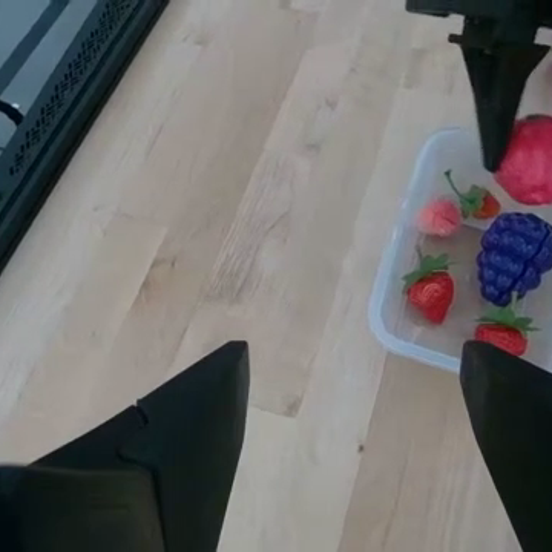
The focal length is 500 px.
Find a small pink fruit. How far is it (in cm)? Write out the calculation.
Pixel: (440, 216)
Edge pixels: (440, 198), (440, 236)
Apparent span = 236 - 198 = 38 px
Real span ~ 2.8 cm
Depth = focal length * real span / apparent span = 500 * 2.8 / 38 = 36.8 cm
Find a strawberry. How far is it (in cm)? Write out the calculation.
Pixel: (502, 330)
Edge pixels: (483, 317), (526, 333)
Apparent span = sqrt((526 - 483)**2 + (333 - 317)**2) = 46 px
Real span ~ 2.8 cm
Depth = focal length * real span / apparent span = 500 * 2.8 / 46 = 30.4 cm
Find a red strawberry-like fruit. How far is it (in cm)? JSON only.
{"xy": [540, 166], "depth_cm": 27.5}
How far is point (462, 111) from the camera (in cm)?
42.9
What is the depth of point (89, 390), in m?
0.342
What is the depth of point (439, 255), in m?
0.340
